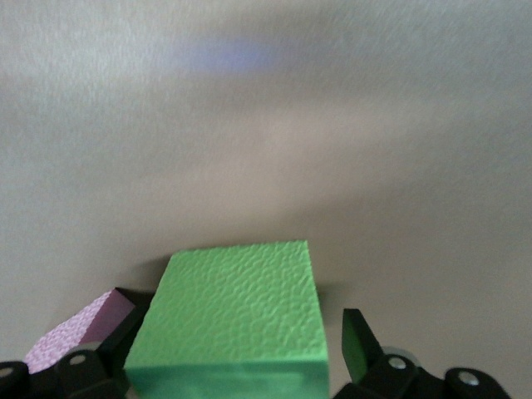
what in-plane offset gets the end effector aligned with the green block at (x=233, y=308) in the wrist cam view -> left 0.1 centimeters / up 3.2 centimeters
